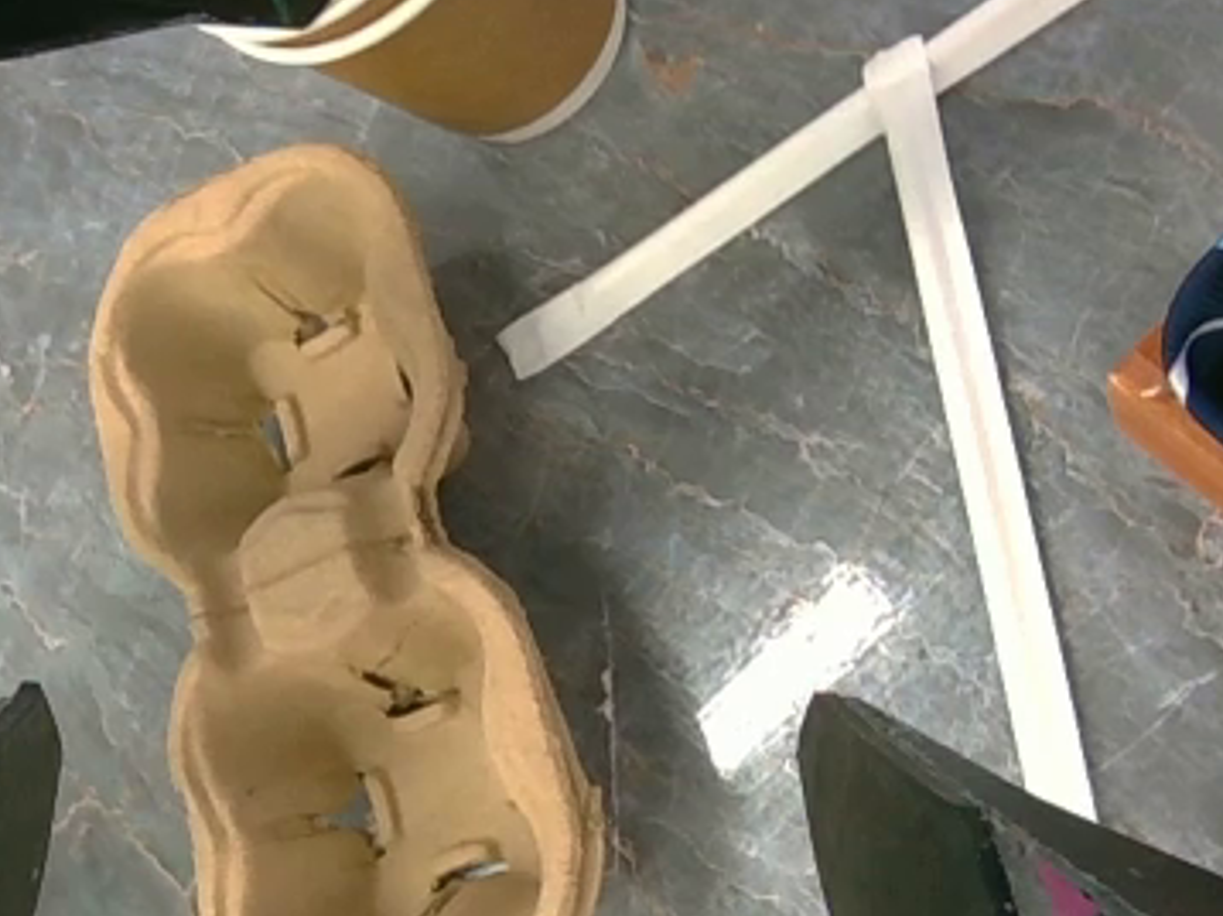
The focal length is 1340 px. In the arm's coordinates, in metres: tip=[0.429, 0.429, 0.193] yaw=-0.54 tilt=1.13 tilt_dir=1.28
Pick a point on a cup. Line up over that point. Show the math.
Cup: at (503, 8)
Where the gripper would land: (806, 771)
Gap right in the image ≈ -0.038 m
Gap up in the image ≈ 0.165 m
Image right, in the arm's axes = (cos(yaw), sin(yaw)) = (cos(-0.54), sin(-0.54)) = (0.858, -0.514)
Image up, in the arm's axes = (-sin(yaw), cos(yaw)) = (0.514, 0.858)
Move = gap right × image right + gap up × image up = -0.038 × (0.858, -0.514) + 0.165 × (0.514, 0.858) = (0.052, 0.161) m
Target = tip + move = (0.429, 0.429) + (0.052, 0.161) = (0.481, 0.590) m
Length of the move = √(0.052² + 0.161²) = 0.169 m
Lined up before the move (within 0.02 m)? 0.169 ≥ 0.02, so no
